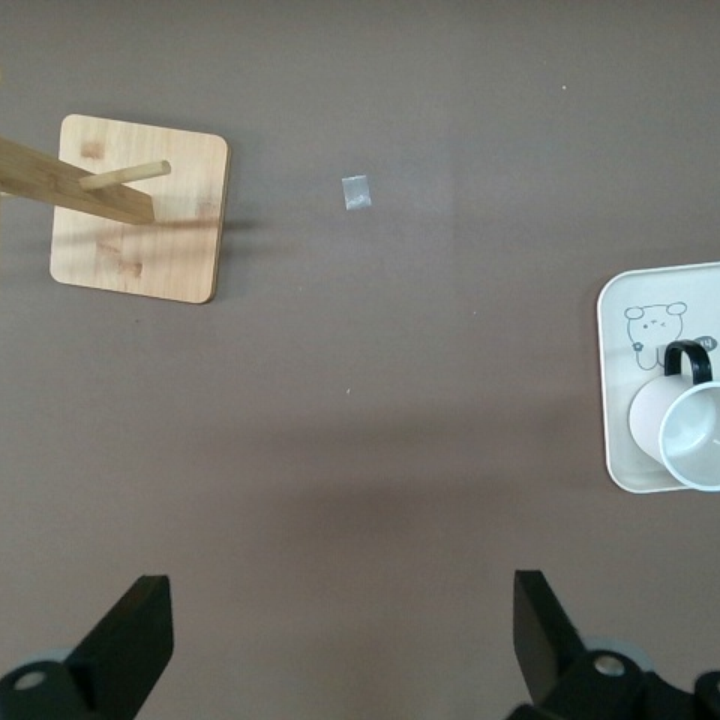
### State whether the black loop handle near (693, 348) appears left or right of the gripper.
right

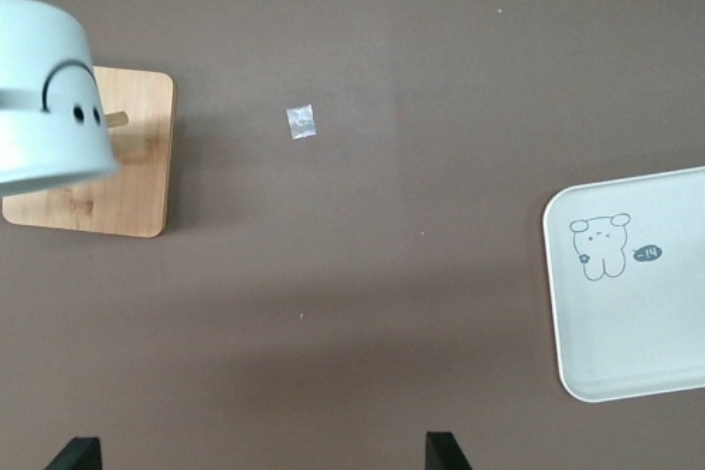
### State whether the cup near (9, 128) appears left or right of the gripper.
left

